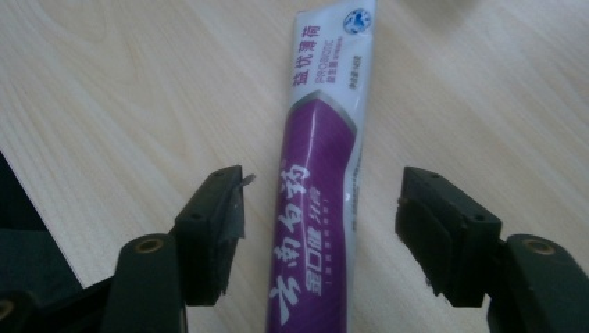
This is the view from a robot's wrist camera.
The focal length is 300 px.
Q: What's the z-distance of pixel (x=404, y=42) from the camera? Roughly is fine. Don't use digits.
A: seventeen centimetres
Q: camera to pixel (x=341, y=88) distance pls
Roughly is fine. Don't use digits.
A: twelve centimetres
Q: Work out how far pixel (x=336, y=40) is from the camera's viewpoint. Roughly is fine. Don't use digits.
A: thirteen centimetres
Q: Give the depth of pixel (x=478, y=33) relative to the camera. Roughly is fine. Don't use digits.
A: seventeen centimetres
